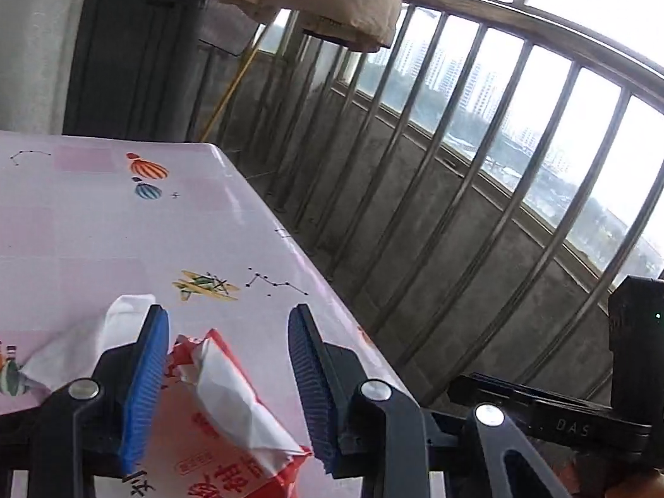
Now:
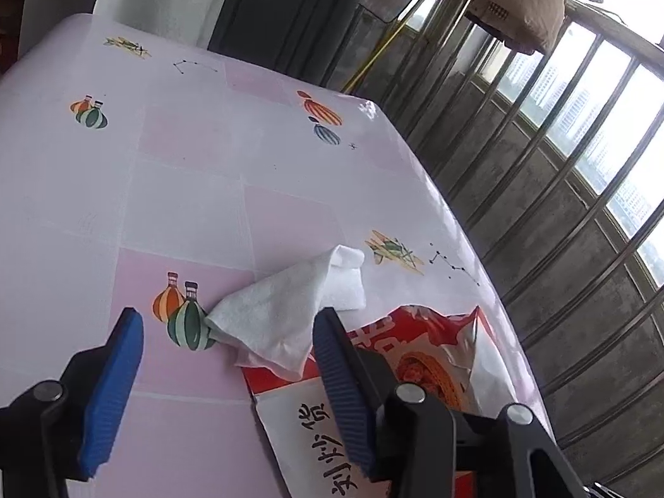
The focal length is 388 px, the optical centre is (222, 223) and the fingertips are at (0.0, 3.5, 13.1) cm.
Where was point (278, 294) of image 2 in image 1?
[70, 345]
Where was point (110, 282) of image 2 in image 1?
out of view
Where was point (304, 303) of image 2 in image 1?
[89, 348]
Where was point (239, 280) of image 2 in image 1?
[46, 338]
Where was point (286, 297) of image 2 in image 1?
[76, 346]
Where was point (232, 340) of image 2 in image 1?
[39, 385]
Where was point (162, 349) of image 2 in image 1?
out of view
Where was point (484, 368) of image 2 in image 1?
[212, 380]
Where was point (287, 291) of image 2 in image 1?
[77, 341]
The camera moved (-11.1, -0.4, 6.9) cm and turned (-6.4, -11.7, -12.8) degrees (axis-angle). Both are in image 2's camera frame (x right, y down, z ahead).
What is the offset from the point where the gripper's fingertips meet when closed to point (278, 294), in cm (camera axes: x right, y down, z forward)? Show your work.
Same point in image 1: (70, 345)
Lens distortion: too large to triangulate
Depth by eye ≈ 23.9 cm
Right of the camera = (x - centre x) × depth / focal length = (278 - 222) × 23.9 / 388 = 3.4 cm
Down from the camera = (y - centre y) × depth / focal length = (294 - 223) × 23.9 / 388 = 4.4 cm
From the fingertips = (right, down, depth) - fingertips = (3.4, 4.4, 23.9) - (0.0, 3.5, 13.1) = (3.4, 0.9, 10.8) cm
If I closed now, would that point be between the fingertips? no
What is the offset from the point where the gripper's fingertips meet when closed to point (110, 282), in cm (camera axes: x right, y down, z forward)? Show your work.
Same point in image 1: out of view, so can't triangulate
Depth by eye ≈ 22.5 cm
Right of the camera ≈ -6.8 cm
Down from the camera ≈ 3.6 cm
From the fingertips = (right, down, depth) - fingertips = (-6.8, 3.6, 22.5) - (0.0, 3.5, 13.1) = (-6.8, 0.1, 9.4) cm
If I closed now, would that point be between the fingertips? no
